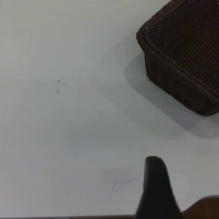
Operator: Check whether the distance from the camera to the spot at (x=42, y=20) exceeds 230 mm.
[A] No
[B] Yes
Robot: B
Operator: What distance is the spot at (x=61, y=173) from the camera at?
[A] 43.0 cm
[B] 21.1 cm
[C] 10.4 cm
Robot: A
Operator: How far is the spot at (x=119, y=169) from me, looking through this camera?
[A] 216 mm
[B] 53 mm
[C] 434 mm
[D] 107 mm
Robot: C
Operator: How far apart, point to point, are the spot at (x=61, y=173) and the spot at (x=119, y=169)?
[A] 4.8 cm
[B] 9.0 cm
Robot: B
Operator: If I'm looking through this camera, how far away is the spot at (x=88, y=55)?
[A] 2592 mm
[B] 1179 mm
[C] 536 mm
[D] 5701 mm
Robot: C
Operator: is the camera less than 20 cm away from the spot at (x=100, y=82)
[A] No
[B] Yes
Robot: A
